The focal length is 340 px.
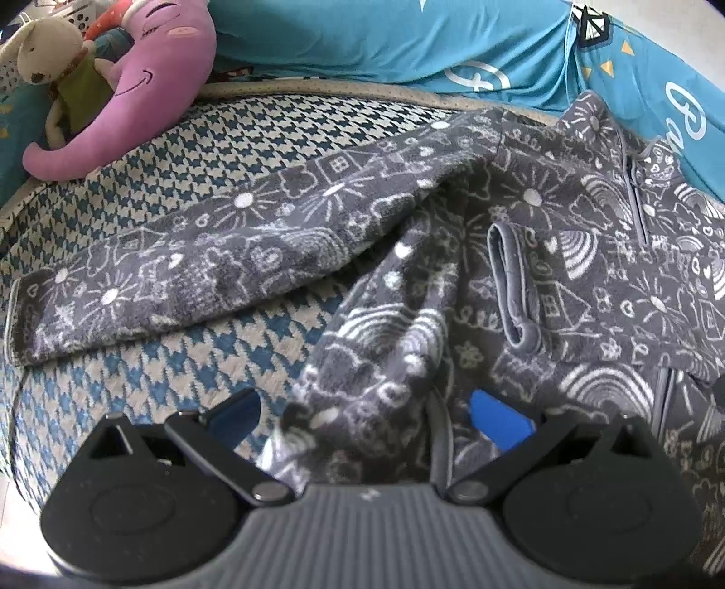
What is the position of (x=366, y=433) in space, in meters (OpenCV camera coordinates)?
(-0.001, 0.048, 0.128)

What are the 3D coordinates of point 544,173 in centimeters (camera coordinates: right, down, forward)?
(13.4, -10.7, 21.9)

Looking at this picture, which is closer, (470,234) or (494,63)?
(470,234)

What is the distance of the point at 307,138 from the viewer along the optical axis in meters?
0.285

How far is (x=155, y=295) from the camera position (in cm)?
17.9

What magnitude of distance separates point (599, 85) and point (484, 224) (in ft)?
0.935

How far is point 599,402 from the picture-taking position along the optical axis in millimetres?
156

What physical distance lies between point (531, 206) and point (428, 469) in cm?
19.0

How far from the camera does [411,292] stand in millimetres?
184

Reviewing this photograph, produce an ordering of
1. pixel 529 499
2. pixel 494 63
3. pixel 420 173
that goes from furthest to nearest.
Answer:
pixel 494 63
pixel 420 173
pixel 529 499

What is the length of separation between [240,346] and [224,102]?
35.0 centimetres

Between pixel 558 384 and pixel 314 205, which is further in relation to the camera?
pixel 314 205

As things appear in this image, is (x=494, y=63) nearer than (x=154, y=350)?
No

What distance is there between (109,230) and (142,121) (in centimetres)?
13.0

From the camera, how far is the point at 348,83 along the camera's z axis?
339 mm

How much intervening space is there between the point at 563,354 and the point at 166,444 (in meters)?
0.180

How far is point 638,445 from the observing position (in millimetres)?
66

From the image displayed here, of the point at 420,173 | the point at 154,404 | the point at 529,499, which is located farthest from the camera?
the point at 420,173

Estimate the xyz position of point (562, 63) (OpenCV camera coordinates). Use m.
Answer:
(0.220, -0.285, 0.260)

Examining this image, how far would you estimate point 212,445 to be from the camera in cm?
7.5

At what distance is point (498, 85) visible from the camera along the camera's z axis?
307 millimetres

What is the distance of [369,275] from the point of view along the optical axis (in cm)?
19.3

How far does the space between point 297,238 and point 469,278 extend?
10.3 cm
